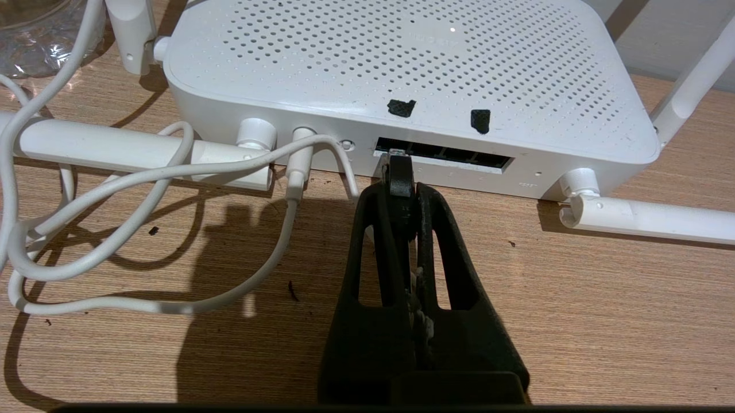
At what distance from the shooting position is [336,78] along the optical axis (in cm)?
14.4

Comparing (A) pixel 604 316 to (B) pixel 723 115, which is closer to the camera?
(A) pixel 604 316

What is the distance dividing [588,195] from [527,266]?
0.038 meters

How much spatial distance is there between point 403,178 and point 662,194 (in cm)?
15.8

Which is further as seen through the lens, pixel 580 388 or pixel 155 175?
pixel 580 388

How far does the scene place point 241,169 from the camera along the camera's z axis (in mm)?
125

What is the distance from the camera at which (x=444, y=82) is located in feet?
0.504

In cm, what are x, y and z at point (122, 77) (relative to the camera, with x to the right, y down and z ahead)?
(-11.4, -6.7, 17.3)

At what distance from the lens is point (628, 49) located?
0.241m

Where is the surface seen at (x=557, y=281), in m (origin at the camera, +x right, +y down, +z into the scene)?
(0.080, 0.026, 0.156)

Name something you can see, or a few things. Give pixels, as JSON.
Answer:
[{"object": "thick black ethernet cable", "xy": [401, 172]}]

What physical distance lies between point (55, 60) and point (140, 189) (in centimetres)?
7.2

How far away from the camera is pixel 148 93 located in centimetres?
17.2

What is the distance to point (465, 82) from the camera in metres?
0.156

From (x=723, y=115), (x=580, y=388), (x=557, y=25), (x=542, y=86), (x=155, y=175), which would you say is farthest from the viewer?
(x=723, y=115)

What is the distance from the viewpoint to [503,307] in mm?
146

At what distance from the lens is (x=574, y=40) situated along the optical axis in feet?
0.604

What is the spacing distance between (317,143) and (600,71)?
0.141m
